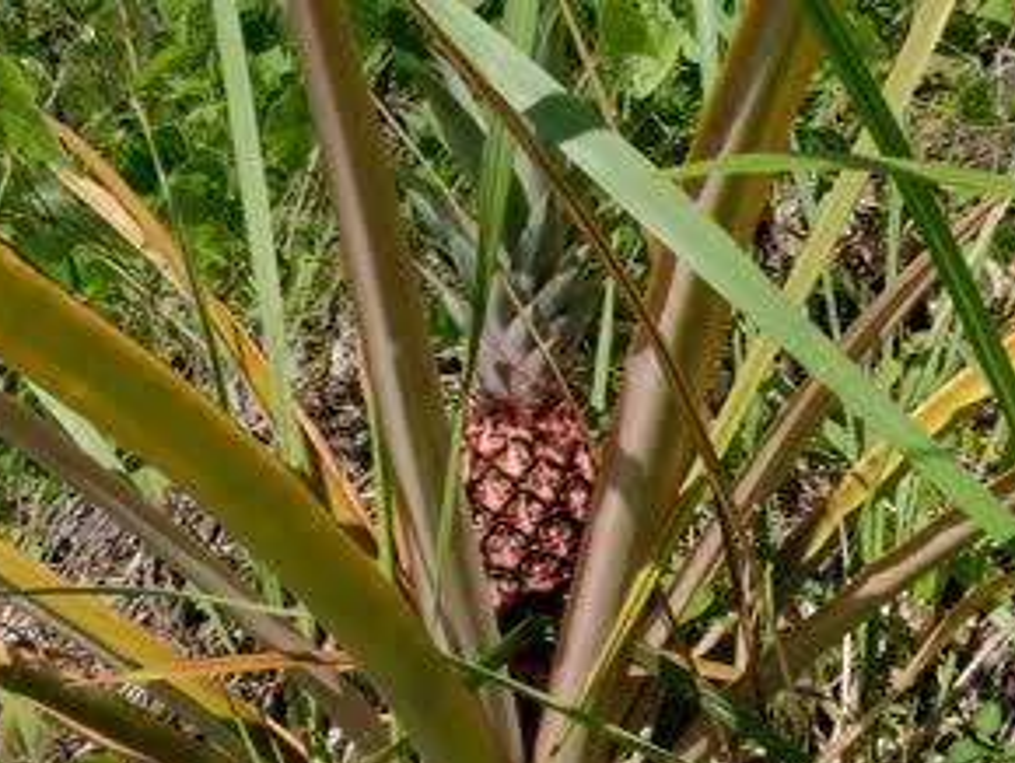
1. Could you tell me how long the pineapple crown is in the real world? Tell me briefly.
Somewhere around 0.17 meters.
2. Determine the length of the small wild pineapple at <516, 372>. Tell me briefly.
I make the small wild pineapple at <516, 372> about 0.27 meters.
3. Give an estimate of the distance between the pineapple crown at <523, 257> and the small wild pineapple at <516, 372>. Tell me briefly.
Just about 0.06 meters.
